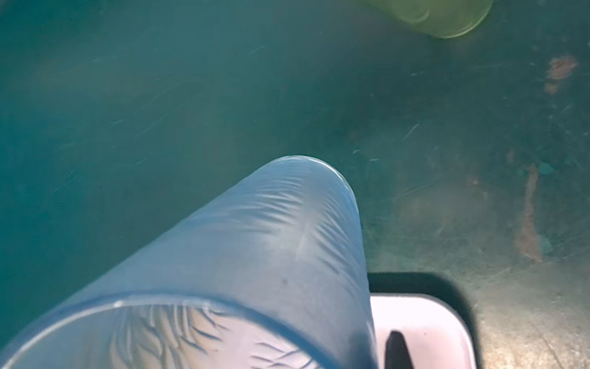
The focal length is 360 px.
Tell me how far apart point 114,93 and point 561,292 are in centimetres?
46.2

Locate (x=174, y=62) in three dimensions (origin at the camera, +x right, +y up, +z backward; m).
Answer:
(-0.117, 0.117, -0.382)

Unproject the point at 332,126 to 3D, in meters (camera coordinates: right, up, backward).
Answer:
(0.032, 0.045, -0.290)

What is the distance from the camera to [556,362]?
21.9 cm

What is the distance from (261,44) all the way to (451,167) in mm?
191

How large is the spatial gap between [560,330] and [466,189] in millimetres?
102

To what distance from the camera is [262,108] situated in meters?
0.327

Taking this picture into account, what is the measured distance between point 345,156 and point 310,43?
91 mm

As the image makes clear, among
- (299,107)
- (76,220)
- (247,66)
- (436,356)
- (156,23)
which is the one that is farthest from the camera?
(76,220)

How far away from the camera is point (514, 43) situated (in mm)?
205

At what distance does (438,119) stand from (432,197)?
0.174 feet

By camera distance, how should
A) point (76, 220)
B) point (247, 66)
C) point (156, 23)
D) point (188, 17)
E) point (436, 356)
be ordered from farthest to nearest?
1. point (76, 220)
2. point (156, 23)
3. point (188, 17)
4. point (247, 66)
5. point (436, 356)

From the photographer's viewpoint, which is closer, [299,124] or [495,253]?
[495,253]

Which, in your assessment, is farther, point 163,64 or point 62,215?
point 62,215

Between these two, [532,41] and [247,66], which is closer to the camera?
[532,41]

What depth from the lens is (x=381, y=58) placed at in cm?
25.8

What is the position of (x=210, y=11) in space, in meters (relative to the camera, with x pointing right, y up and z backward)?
(-0.077, 0.153, -0.348)

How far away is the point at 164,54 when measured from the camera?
0.389 meters

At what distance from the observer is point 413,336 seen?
0.272 m

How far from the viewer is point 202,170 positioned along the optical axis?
37.8cm

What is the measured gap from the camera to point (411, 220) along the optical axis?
26.2 centimetres

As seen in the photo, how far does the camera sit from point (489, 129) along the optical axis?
8.73 inches

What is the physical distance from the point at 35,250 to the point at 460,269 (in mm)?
569
